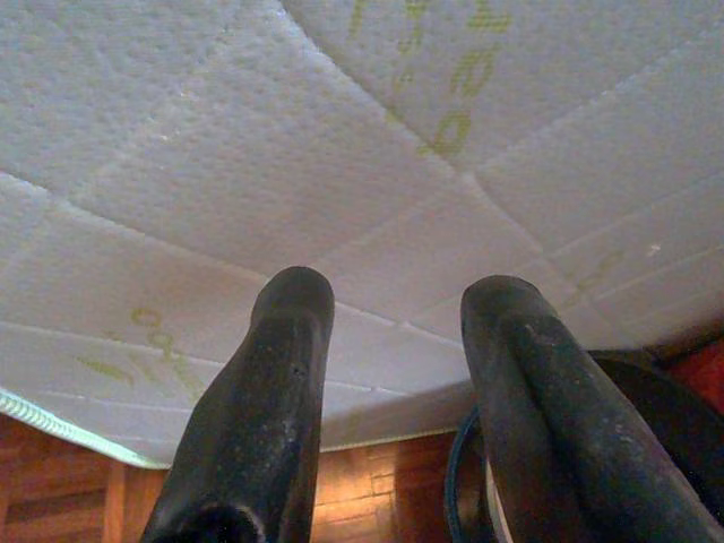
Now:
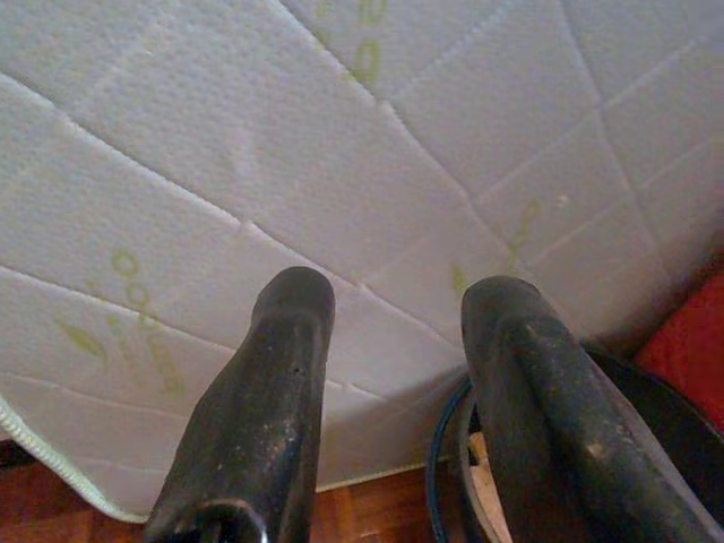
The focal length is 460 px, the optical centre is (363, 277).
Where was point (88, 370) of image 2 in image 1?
[114, 388]
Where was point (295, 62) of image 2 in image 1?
[357, 137]
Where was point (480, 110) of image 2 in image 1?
[583, 175]
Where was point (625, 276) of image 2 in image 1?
[696, 302]
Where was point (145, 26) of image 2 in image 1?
[158, 109]
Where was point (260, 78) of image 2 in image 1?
[310, 155]
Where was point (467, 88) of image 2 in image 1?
[574, 155]
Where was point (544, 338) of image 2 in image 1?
on the gripper
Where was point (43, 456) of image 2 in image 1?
[76, 438]
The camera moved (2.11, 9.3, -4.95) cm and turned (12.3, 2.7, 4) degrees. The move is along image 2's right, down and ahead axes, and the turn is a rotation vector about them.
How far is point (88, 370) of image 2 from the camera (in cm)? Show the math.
Same point in image 1: (114, 388)
Lens distortion: small
Without the rotation = (114, 388) rotated by (-12.3, -2.7, -4) degrees = (75, 526)
Disparity in y = 526 − 370 = 156 px
Pixels from centre = 526 − 277 = 249 px
Depth = (focal length × move down − pixels from centre × move ahead) / disparity = (460 × 9.3 − 249 × (-4.95)) / 156 = (4278 − (-1232.55)) / 156 = 5510.55 / 156 = 35.3 cm
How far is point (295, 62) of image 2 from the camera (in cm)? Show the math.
Same point in image 1: (357, 137)
Lens distortion: small
Without the rotation = (357, 137) rotated by (-12.3, -2.7, -4) degrees = (330, 241)
Disparity in y = 241 − 62 = 179 px
Pixels from centre = 241 − 277 = -36 px
Depth = (focal length × move down − pixels from centre × move ahead) / disparity = (460 × 9.3 − (-36) × (-4.95)) / 179 = (4278 − 178.2) / 179 = 4099.8 / 179 = 22.9 cm
